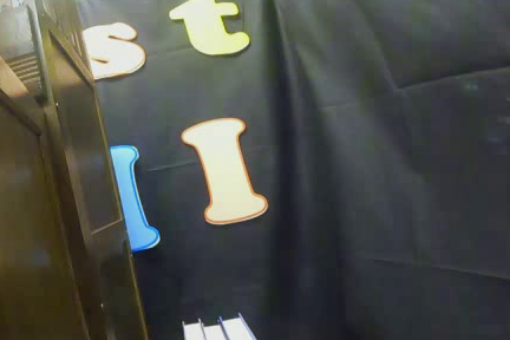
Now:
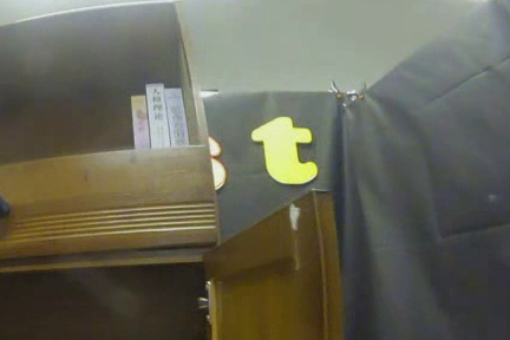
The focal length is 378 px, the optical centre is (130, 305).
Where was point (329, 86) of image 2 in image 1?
out of view
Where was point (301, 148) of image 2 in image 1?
[228, 20]
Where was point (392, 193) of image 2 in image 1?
[334, 49]
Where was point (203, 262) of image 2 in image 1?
[26, 120]
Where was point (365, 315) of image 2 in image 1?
[327, 189]
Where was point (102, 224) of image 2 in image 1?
out of view
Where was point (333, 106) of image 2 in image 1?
out of view
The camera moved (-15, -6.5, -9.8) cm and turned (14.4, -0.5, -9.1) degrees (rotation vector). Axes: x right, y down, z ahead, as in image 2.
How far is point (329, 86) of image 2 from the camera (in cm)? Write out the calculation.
In image 1: out of view, so can't triangulate
Depth by eye ≈ 100.2 cm
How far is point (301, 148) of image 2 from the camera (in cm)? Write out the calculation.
In image 1: (228, 20)
Lens distortion: too large to triangulate
Depth by eye ≈ 102.1 cm
